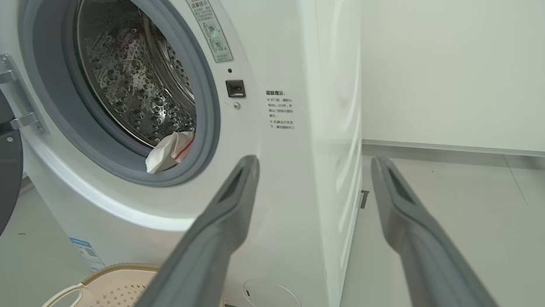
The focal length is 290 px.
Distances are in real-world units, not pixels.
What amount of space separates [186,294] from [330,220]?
384 millimetres

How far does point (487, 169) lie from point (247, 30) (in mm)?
956

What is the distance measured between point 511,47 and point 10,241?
1.529m

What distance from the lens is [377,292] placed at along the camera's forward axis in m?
0.583

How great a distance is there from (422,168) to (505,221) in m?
0.303

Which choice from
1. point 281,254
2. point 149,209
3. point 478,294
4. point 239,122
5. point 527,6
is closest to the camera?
point 478,294

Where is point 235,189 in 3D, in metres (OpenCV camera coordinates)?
(-0.012, 0.011, 0.095)

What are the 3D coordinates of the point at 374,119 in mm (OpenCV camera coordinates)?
(334, -115, 912)

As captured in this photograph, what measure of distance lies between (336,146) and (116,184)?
395 millimetres

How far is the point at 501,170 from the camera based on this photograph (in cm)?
86.3

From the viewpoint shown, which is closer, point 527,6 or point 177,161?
point 177,161

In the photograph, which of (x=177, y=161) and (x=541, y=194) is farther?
(x=541, y=194)

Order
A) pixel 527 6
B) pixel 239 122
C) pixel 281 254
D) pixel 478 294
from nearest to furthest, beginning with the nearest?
pixel 478 294
pixel 239 122
pixel 281 254
pixel 527 6

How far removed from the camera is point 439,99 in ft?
2.653

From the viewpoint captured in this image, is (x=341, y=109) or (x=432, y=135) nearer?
(x=341, y=109)

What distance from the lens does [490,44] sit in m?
0.690

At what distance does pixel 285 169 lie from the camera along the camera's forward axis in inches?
14.16

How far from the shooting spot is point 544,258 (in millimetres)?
573

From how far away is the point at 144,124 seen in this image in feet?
2.003

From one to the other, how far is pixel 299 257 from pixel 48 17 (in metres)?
0.505

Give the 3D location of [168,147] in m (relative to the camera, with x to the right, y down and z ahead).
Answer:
(-0.164, -0.011, 0.473)

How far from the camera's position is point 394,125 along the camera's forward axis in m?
0.898

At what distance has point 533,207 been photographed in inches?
27.73
